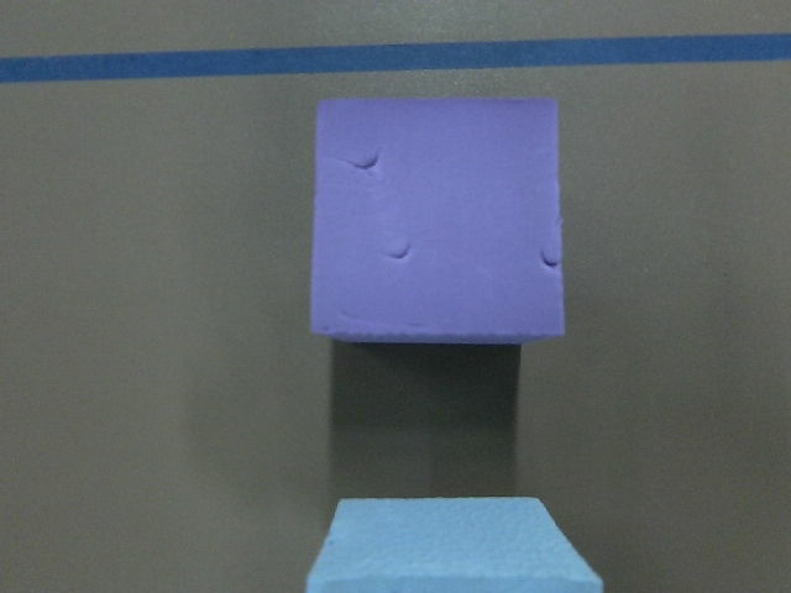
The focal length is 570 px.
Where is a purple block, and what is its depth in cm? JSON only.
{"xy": [439, 216], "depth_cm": 14.0}
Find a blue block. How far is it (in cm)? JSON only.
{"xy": [452, 550], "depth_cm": 12.6}
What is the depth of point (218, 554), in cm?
19.4
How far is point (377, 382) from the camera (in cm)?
19.8
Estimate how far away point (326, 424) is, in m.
0.197
